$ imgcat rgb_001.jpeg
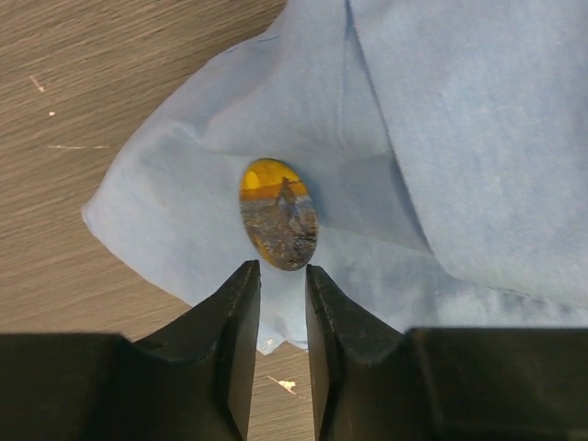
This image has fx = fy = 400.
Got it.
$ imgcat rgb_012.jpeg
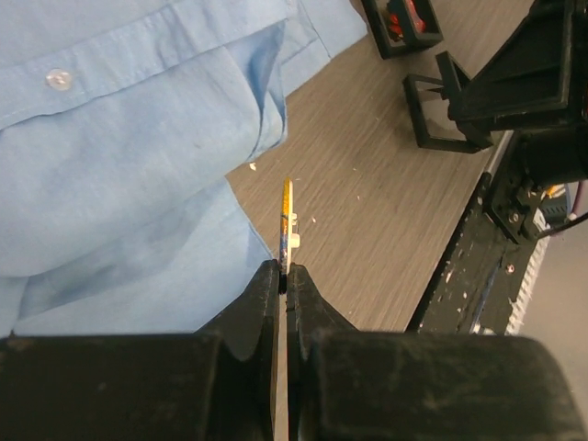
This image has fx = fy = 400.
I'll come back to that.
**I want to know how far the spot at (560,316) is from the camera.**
471 mm

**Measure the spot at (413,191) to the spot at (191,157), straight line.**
223 mm

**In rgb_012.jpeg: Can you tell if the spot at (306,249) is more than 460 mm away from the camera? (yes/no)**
No

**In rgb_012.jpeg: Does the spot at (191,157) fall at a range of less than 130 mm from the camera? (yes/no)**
No

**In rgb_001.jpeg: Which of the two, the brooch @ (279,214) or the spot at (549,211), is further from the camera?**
The brooch @ (279,214)

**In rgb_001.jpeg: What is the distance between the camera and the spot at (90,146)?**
233 mm

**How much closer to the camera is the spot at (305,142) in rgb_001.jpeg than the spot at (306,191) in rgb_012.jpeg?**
191 mm

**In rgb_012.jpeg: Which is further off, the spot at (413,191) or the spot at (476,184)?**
The spot at (476,184)

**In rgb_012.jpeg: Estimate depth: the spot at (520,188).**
436 mm

